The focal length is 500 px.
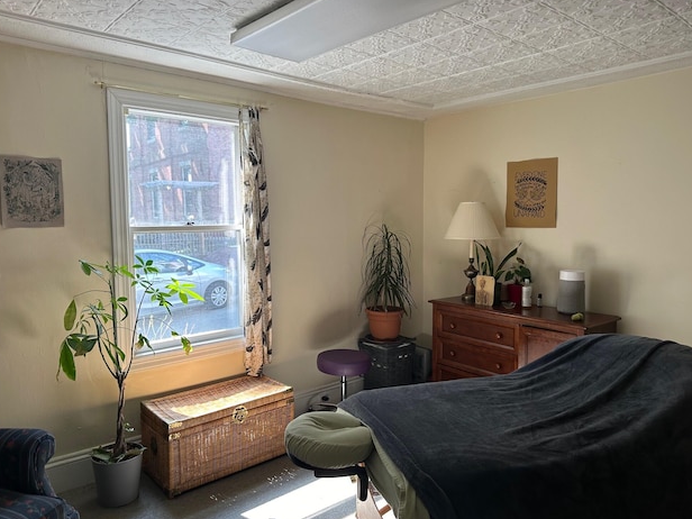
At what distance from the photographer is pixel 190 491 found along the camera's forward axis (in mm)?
2816

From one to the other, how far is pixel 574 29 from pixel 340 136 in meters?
1.93

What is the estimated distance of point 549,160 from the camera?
143 inches

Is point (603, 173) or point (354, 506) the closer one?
point (354, 506)

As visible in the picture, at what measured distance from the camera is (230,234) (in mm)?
3400

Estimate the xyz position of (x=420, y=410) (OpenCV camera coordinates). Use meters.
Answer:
(0.31, 0.63, 2.13)

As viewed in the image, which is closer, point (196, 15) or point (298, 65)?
point (196, 15)

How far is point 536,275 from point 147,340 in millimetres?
2735

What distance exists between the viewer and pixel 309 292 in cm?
383

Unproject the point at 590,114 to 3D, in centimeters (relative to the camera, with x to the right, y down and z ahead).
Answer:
(165, -98, 341)

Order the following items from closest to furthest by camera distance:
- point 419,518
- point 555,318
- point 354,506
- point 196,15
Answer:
point 419,518 < point 196,15 < point 354,506 < point 555,318

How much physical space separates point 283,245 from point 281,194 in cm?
36

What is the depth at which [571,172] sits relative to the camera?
3.53 metres

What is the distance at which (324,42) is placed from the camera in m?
2.40

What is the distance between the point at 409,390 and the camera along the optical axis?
2.33 metres

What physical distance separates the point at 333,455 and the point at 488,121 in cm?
303

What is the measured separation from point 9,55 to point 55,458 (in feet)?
6.96

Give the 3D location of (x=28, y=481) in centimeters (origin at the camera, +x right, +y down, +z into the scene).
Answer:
(-124, 86, 196)

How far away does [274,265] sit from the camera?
11.8 ft

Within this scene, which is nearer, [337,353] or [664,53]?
[664,53]

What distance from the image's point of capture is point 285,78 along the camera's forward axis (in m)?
3.19

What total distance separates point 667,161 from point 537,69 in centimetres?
98

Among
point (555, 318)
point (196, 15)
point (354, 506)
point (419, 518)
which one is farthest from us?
point (555, 318)
